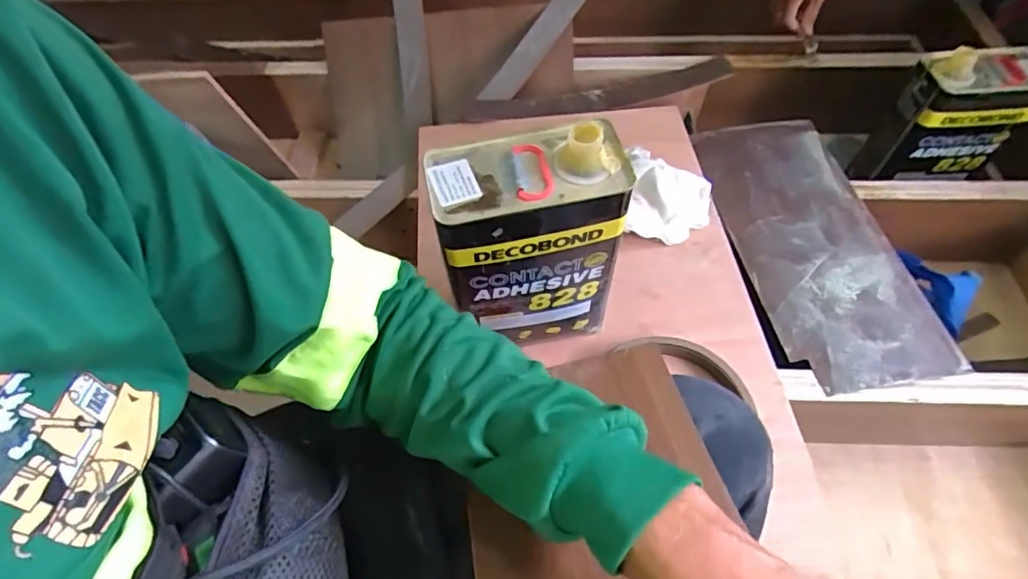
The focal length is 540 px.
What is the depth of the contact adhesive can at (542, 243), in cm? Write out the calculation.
Edge pixels: (531, 131), (531, 341)
Physical span ≈ 20.6 cm
Span in pixels = 341 − 131 = 210 px
Distance from the camera = focal length × physical span / span in pixels = 540 × 20.6 / 210 = 53.0 cm
